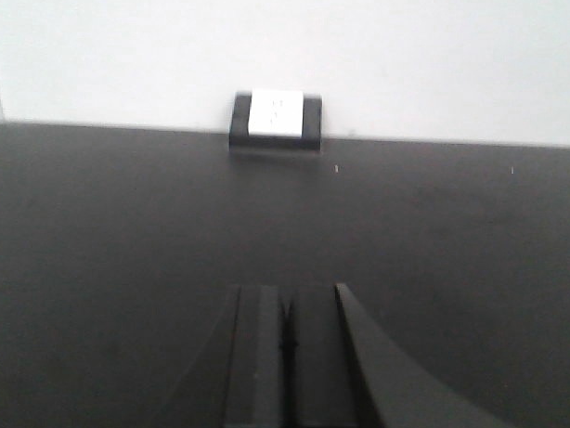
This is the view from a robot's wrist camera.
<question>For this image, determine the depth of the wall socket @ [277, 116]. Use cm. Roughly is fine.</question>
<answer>The camera is 74cm from the wall socket @ [277, 116].</answer>
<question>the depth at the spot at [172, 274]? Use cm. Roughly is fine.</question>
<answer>It's about 43cm away.</answer>
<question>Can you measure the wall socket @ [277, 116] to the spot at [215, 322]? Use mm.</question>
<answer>My estimate is 437mm.</answer>
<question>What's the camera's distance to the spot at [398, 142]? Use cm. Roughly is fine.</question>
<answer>That's 79cm.</answer>
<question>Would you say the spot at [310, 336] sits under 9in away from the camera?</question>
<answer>Yes</answer>
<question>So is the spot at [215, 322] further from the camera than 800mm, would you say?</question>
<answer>No</answer>
